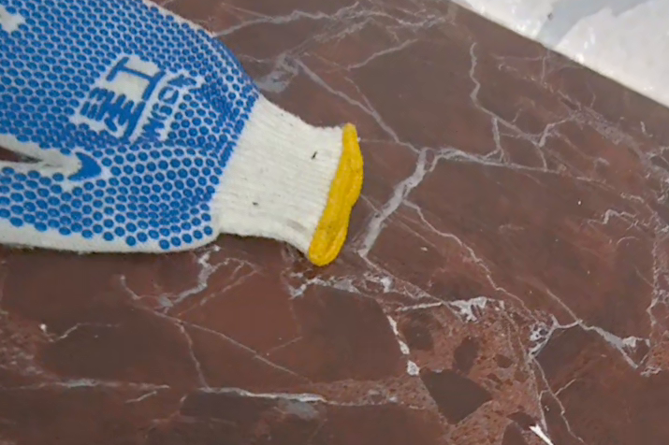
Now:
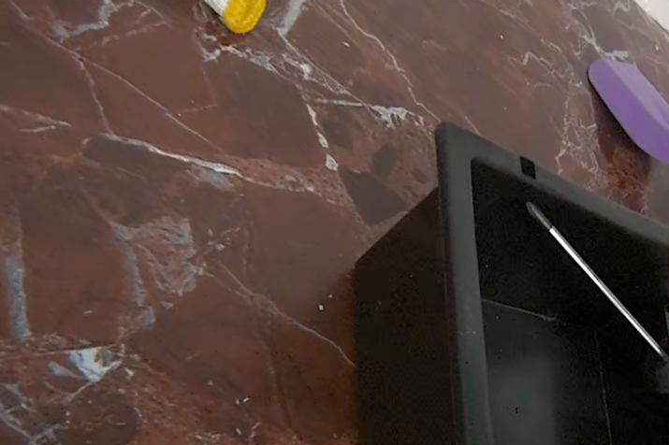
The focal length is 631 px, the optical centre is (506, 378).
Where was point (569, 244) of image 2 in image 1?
moved
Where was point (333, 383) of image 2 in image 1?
out of view
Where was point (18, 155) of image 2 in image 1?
[123, 426]
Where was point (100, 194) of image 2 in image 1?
out of view
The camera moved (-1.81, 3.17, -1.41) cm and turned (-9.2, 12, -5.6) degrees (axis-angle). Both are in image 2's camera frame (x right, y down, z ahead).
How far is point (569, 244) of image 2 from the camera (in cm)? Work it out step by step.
Match in image 1: it moved, so can't triangulate
Depth by eye ≈ 25.4 cm
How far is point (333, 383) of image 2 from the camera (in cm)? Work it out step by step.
Match in image 1: out of view, so can't triangulate
Depth by eye ≈ 23.4 cm
